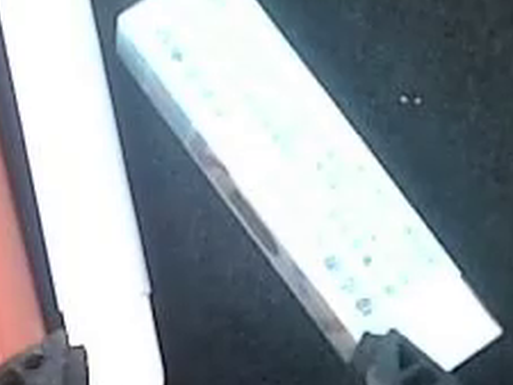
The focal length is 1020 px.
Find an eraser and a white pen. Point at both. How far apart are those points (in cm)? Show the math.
Eraser: at (306, 162), depth ≈ 14.3 cm
White pen: at (39, 37), depth ≈ 14.2 cm
Gap across the image ≈ 4.1 cm
Depth gap = 14.3 - 14.2 = 0.1 cm
Distance = √(gap across the image² + depth gap²) = √(4.1² + 0.1²) = 4.1 cm
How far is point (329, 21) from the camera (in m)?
0.158
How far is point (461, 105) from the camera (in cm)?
15.7
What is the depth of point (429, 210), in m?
0.156
